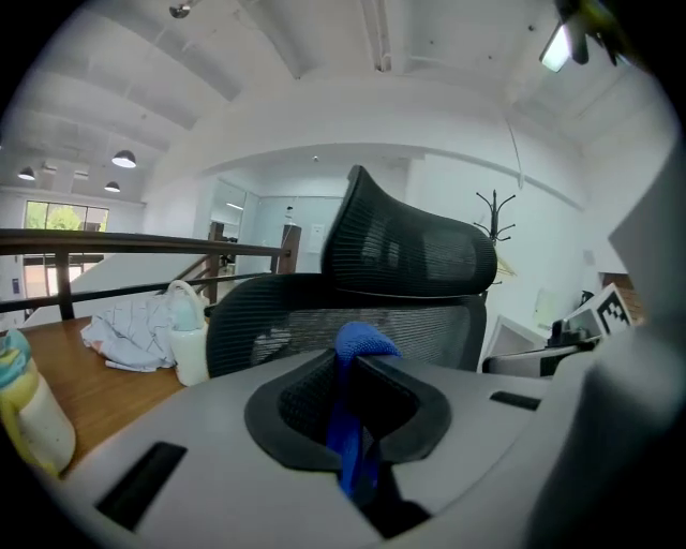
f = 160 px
Quick one: depth of point 284,203? Report lengths in mm.

3770mm.

In terms of distance from the camera, does point 358,212 exceed the cloth @ 359,344? Write 1 for yes and 0 for no.

1

distance from camera to point 470,202? Report lengths in mm.

1160mm.

Which is more close to camera, point 322,190 or point 456,166?

Point 456,166.

i need the depth for point 344,184
Report lengths in mm.

3354mm.

